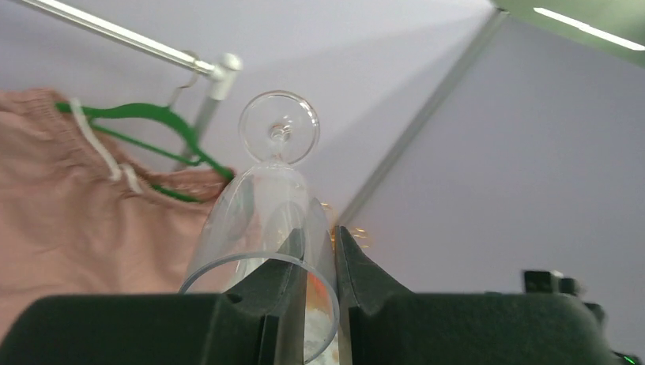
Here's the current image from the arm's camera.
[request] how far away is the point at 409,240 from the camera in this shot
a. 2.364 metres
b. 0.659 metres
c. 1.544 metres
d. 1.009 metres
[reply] d
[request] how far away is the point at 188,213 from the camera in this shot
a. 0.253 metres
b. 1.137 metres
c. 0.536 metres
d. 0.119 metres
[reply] c
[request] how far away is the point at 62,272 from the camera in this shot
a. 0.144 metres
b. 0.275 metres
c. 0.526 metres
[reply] c
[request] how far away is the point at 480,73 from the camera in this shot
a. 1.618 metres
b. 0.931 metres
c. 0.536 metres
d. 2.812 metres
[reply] b
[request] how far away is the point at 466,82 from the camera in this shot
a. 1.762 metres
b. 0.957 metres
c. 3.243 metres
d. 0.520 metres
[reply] b
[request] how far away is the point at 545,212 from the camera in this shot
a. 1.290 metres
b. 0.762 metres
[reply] b
